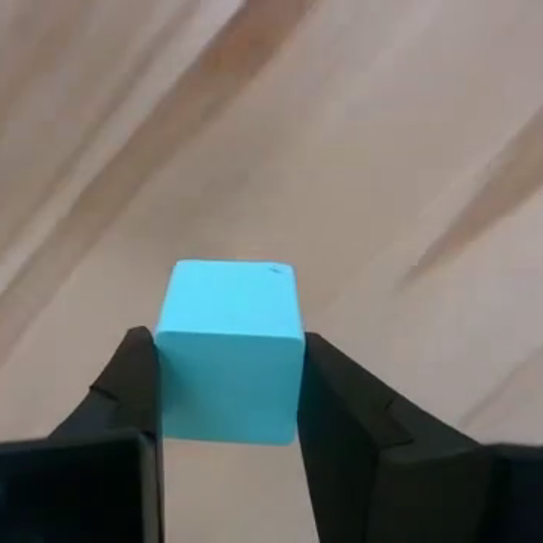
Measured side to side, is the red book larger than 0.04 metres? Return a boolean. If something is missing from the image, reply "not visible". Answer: not visible
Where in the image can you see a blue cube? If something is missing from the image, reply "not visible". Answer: (230, 350)
